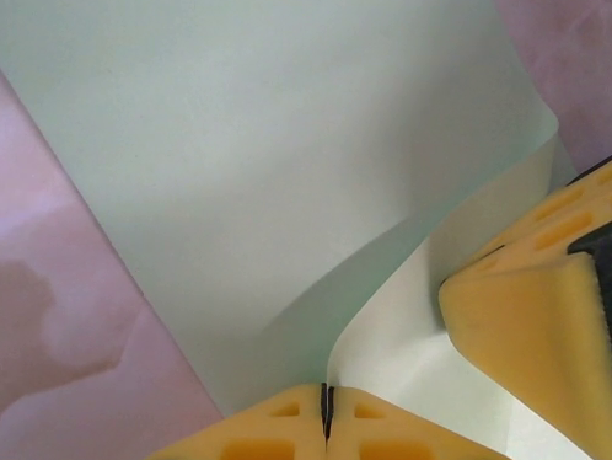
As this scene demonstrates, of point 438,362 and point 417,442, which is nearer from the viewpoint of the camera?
point 417,442

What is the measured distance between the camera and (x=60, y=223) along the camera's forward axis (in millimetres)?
86

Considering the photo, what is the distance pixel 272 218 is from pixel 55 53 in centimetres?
4.8

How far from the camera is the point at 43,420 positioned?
0.083 meters

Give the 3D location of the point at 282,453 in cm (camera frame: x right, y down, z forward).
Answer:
(-0.3, 3.3, 7.1)

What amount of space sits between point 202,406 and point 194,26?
0.235 ft

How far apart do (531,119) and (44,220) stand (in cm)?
10.5

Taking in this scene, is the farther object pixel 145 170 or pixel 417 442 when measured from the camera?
pixel 145 170

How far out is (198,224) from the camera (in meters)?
0.092

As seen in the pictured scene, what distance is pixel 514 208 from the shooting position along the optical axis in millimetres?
110

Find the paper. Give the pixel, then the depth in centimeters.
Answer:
[259,146], 9.5 centimeters

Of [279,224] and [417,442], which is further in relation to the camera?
[279,224]

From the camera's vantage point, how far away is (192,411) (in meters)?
0.090

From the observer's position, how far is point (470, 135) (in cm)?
10.8

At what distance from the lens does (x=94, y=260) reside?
87 millimetres

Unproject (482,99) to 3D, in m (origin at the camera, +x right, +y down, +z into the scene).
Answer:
(0.040, -0.030, 0.109)

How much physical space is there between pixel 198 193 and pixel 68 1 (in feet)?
0.134

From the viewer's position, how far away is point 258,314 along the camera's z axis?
9.4 cm
